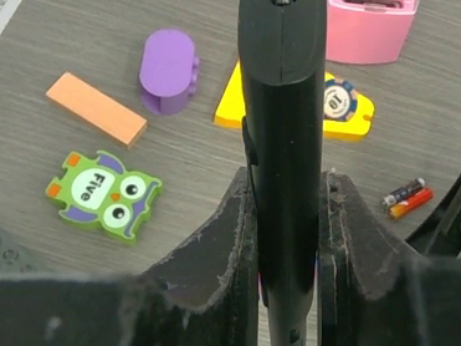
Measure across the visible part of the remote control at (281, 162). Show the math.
True size ≈ 1.3 cm
Endpoints: (247, 162), (321, 162)
Size in the image = 321 - 247 = 74 px
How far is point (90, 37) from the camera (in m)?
0.451
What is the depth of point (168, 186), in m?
0.410
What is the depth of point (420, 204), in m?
0.448
